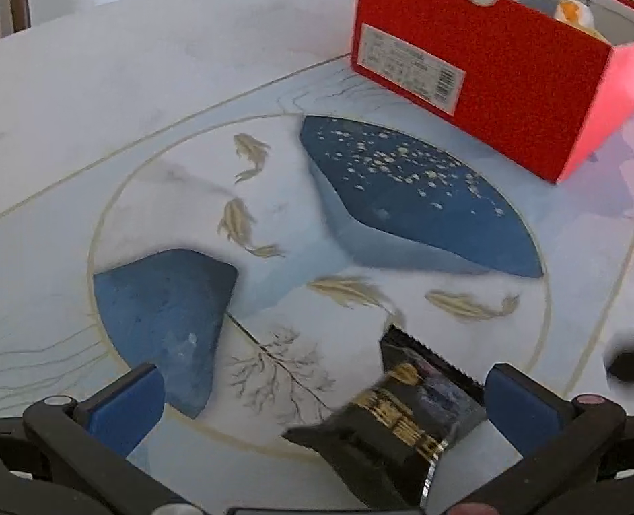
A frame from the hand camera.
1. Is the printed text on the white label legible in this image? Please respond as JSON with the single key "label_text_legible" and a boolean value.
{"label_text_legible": false}
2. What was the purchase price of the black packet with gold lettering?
The photo cannot show that.
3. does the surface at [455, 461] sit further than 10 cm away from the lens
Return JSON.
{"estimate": true}
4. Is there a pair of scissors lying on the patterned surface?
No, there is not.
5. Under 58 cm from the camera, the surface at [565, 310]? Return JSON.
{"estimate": true}
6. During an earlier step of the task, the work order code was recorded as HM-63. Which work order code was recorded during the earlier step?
The recorded work order code was HM-63.
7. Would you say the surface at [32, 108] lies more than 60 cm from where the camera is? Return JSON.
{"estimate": false}
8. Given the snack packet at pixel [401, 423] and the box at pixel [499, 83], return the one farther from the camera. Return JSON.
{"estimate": "box"}
